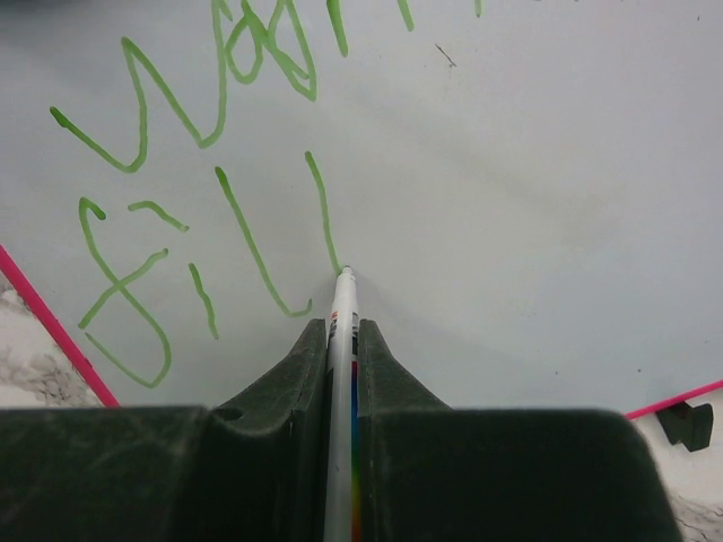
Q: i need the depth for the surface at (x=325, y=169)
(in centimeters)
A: ~16.7 cm
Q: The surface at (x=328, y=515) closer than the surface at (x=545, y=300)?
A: yes
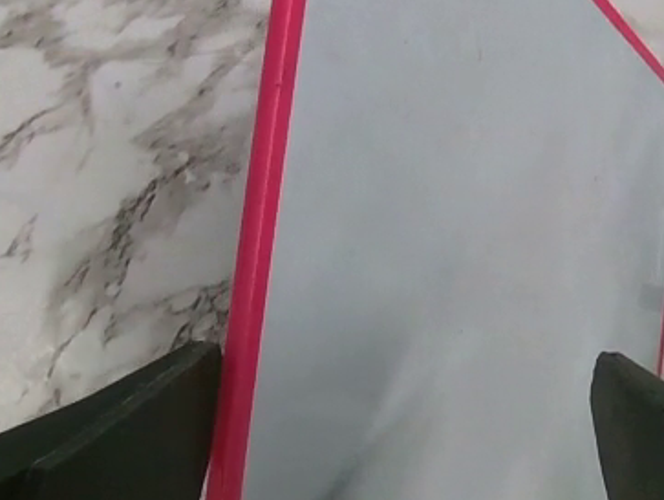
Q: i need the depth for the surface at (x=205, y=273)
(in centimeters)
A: ~33.6 cm
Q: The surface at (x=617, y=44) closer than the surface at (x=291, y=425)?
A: no
